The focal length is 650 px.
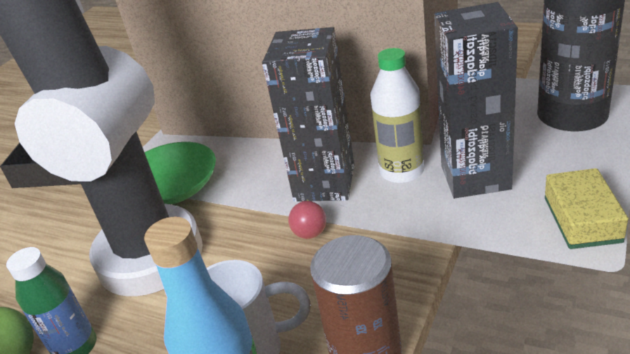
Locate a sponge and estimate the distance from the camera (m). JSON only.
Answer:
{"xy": [585, 208], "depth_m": 0.651}

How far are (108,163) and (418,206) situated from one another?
0.347m

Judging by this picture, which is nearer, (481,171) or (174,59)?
(481,171)

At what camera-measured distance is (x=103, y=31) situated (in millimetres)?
1337

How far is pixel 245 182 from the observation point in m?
0.835

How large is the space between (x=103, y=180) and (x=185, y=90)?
0.971 ft

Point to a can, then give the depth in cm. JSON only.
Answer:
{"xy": [356, 296], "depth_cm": 50.0}

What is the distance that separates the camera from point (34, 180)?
899 millimetres

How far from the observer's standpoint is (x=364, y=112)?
0.838 m

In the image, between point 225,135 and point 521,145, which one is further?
point 225,135

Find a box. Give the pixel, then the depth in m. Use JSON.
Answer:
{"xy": [477, 97], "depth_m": 0.668}

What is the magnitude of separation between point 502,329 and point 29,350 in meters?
1.226

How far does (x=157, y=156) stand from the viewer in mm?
879

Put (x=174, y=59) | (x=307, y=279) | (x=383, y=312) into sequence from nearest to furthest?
(x=383, y=312), (x=307, y=279), (x=174, y=59)

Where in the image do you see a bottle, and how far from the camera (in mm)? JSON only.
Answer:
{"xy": [50, 304], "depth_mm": 595}

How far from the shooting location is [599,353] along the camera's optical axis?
1.497 metres

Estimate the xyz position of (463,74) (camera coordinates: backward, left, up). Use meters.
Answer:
(-0.651, -0.149, 0.103)

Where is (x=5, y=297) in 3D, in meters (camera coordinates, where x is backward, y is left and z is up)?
(-0.732, 0.350, -0.137)

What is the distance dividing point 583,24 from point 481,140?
0.599ft

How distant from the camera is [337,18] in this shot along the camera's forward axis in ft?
2.513

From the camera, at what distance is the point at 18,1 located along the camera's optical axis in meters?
0.529
